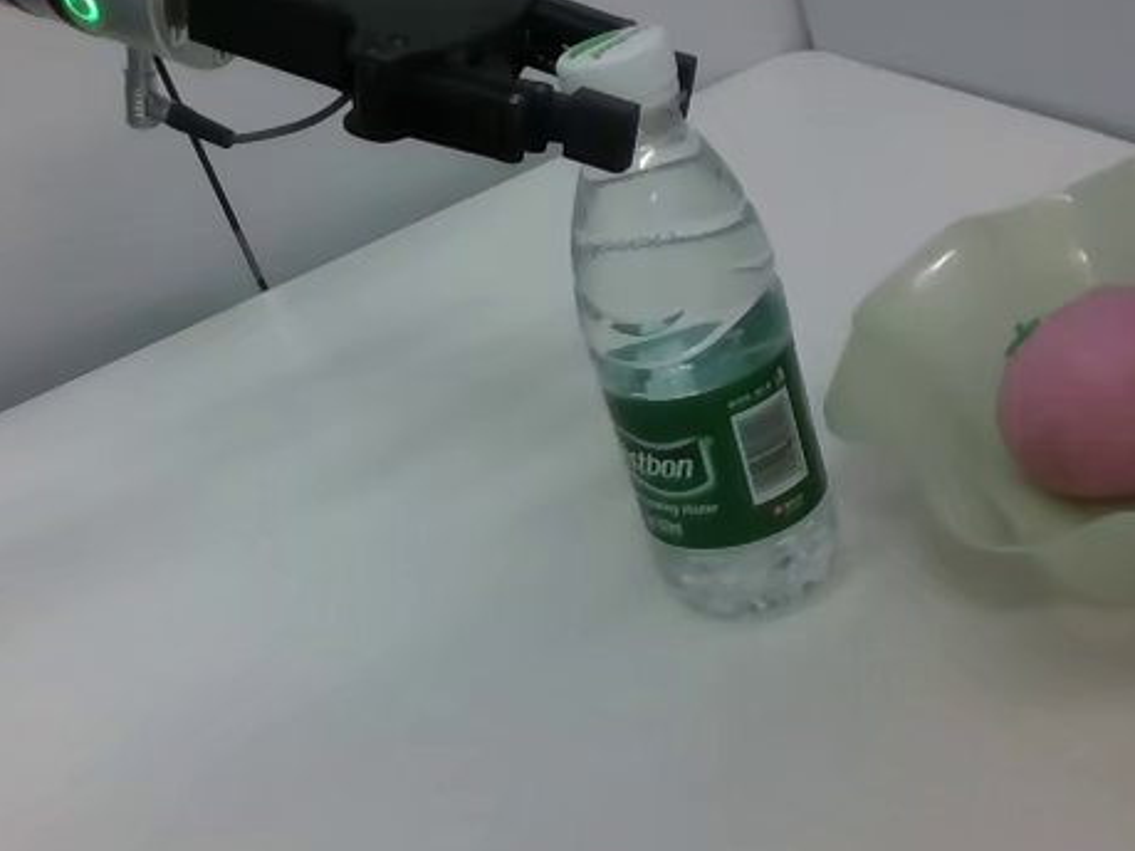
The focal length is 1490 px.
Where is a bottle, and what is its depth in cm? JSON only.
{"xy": [686, 327], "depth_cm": 41.3}
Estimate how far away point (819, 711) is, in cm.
42.4
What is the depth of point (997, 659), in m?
0.418
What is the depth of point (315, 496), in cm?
62.6
